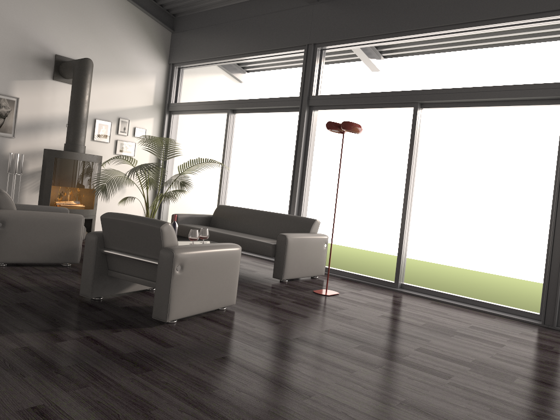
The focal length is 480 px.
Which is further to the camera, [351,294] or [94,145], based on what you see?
[94,145]

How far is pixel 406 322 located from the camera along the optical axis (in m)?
4.19

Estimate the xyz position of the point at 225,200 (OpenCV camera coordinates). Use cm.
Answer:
(-88, 15, 788)

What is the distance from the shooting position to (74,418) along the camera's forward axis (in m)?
2.00

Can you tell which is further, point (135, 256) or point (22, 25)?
point (22, 25)

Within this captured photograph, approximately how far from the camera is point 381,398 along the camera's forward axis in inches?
99.9

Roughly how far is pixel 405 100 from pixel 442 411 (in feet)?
13.2

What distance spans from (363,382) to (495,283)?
5.20 m

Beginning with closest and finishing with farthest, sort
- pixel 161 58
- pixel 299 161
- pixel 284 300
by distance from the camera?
pixel 284 300 → pixel 299 161 → pixel 161 58

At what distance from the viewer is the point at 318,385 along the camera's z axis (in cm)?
261

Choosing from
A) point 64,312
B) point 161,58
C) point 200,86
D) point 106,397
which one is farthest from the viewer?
point 200,86

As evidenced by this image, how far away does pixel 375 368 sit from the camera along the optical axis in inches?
117

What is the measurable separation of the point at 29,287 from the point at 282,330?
2144mm

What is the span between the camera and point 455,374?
3018mm

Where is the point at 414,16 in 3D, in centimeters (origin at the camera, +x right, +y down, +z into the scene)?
(158, -205, 570)

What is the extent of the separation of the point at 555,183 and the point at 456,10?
7.07 feet

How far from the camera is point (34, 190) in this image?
7200mm

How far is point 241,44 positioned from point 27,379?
6182 mm

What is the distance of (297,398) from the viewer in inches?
95.4

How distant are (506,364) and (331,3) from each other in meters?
4.95

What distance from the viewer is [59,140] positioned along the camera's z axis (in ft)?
24.3

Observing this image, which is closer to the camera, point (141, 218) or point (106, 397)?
point (106, 397)

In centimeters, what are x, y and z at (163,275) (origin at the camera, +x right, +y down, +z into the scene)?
(-81, 59, 336)
